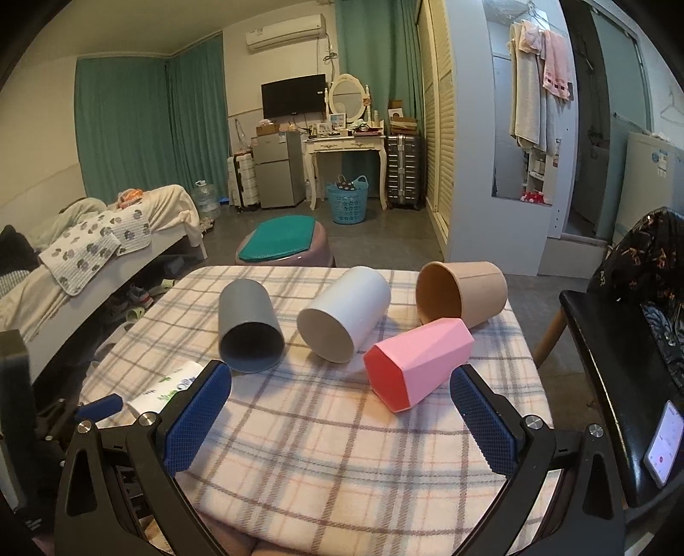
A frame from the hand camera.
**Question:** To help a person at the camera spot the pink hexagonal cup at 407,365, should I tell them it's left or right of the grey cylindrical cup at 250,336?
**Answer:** Right

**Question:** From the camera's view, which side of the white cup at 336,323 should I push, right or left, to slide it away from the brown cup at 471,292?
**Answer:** Right

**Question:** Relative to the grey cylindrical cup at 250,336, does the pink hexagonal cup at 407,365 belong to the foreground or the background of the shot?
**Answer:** The foreground

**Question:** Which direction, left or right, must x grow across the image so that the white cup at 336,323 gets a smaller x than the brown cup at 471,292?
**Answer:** Right

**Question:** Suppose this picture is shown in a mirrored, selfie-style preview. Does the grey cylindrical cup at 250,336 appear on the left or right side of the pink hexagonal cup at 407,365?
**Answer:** Right

